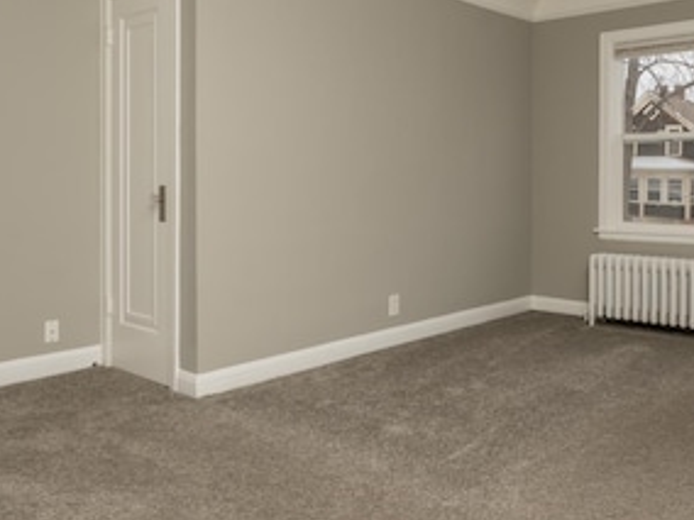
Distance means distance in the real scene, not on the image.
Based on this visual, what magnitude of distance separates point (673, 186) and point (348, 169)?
7.96 feet

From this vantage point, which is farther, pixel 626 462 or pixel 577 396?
pixel 577 396

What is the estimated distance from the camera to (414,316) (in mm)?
4951

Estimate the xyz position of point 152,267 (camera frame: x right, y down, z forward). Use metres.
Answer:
(-1.01, 0.02, 4.13)

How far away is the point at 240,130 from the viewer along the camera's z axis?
12.8 ft

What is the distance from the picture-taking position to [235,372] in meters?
3.99

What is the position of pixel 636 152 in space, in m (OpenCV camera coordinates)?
(2.18, -0.80, 5.23)

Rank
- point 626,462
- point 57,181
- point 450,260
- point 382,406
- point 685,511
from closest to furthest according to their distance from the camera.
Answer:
point 685,511 → point 626,462 → point 382,406 → point 57,181 → point 450,260

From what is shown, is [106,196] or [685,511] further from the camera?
[106,196]

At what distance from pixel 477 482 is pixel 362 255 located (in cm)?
208

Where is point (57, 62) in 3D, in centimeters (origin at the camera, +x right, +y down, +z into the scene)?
(-157, -111, 419)

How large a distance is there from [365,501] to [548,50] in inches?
164

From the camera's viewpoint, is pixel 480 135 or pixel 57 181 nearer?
pixel 57 181

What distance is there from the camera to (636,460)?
2.84m

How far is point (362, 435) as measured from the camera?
128 inches

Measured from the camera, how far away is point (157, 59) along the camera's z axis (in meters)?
3.95

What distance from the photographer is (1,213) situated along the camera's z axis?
13.5ft

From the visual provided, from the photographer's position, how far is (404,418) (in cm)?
344

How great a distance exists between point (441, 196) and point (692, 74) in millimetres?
2012

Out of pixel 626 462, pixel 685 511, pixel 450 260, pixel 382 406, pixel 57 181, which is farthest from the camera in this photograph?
pixel 450 260

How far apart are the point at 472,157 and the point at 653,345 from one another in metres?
1.80

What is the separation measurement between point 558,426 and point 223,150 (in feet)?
6.95

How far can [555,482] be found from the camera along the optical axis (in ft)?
8.81
